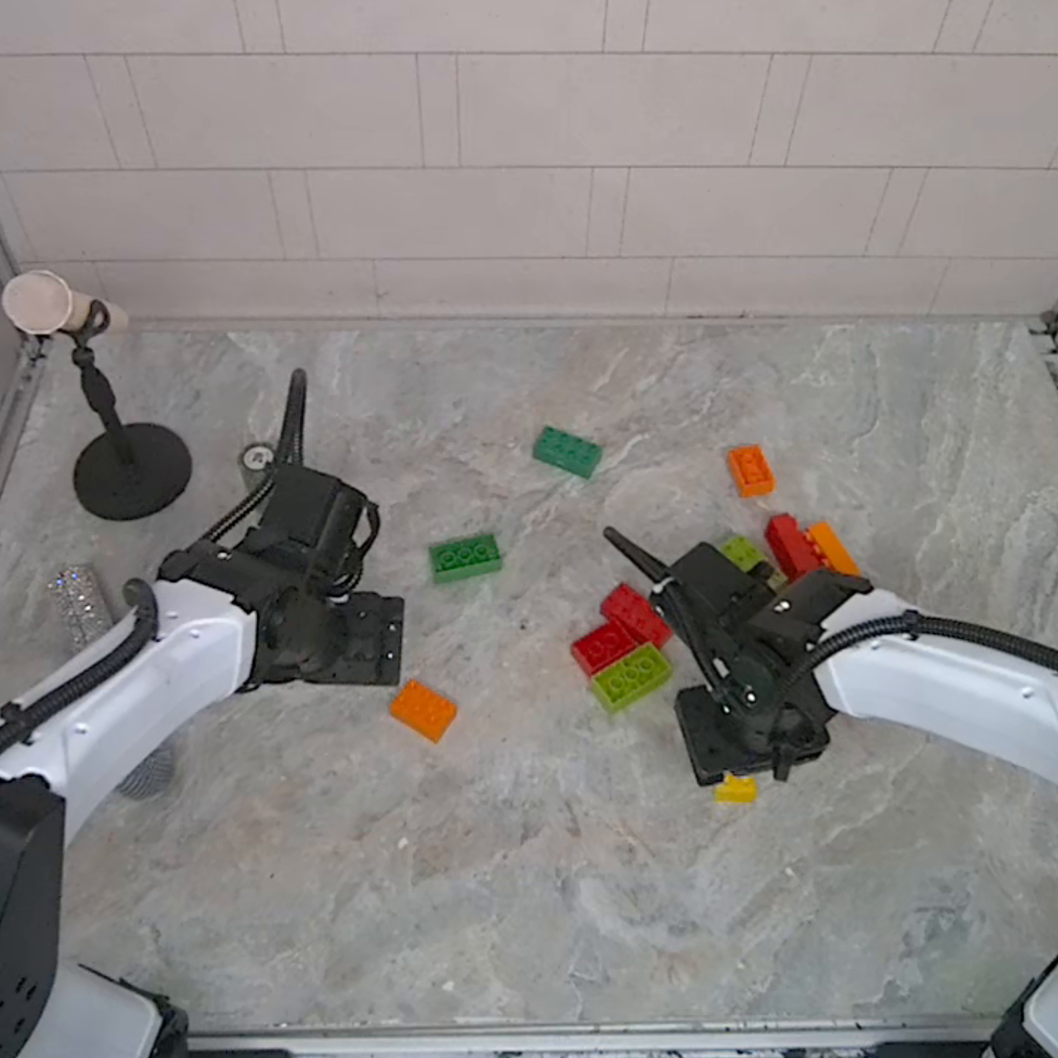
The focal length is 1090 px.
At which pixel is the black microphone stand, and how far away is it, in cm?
(125, 473), 105.7 cm
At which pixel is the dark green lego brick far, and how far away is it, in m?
(557, 448), 1.082 m
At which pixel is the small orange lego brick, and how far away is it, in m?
(752, 476), 1.058 m
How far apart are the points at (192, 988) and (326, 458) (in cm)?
48.1
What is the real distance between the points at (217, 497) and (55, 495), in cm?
15.7
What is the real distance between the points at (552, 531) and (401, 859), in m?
0.328
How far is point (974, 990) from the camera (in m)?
0.787
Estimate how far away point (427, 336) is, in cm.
119.9
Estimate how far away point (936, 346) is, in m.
1.197
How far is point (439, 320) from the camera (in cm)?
124.7
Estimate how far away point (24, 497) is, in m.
1.058
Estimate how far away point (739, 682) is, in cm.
68.2
